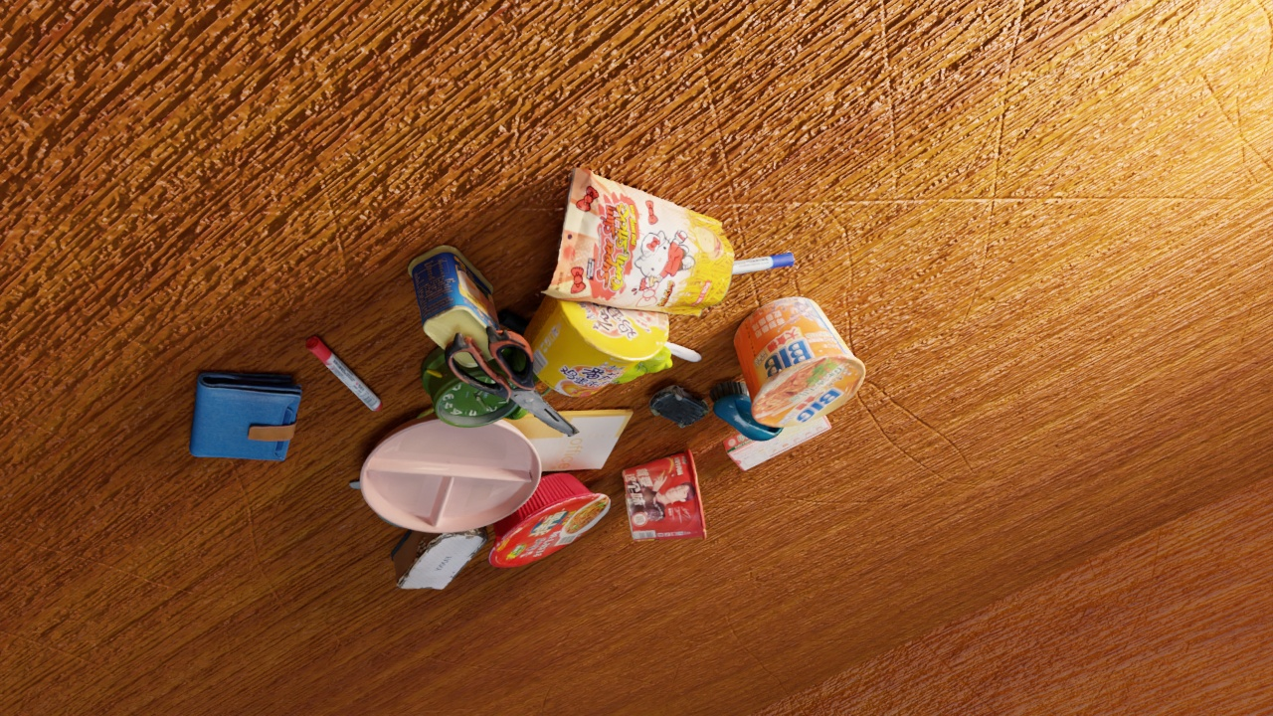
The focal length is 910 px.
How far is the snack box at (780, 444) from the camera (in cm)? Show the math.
Opposite edges: (728, 456), (829, 422)
Actual size across the view ≈ 16.5 cm
Size in the image = √((829 - 728)² + (456 - 422)²) = 107 px
Depth = focal length · actual size / size in the image = 910 · 16.5 / 107 = 140.3 cm
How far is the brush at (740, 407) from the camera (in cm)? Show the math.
Opposite edges: (717, 383), (764, 440)
Actual size across the view ≈ 10.4 cm
Size in the image = √((764 - 717)² + (440 - 383)²) = 74 px
Depth = focal length · actual size / size in the image = 910 · 10.4 / 74 = 127.9 cm
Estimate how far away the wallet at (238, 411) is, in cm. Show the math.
Opposite edges: (192, 416), (296, 416)
Actual size across the view ≈ 11.5 cm
Size in the image = 296 - 192 = 104 px
Depth = focal length · actual size / size in the image = 910 · 11.5 / 104 = 100.6 cm
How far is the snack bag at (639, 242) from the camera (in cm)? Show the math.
Opposite edges: (562, 231), (732, 270)
Actual size across the view ≈ 17.9 cm
Size in the image = √((732 - 562)² + (270 - 231)²) = 174 px
Depth = focal length · actual size / size in the image = 910 · 17.9 / 174 = 93.6 cm
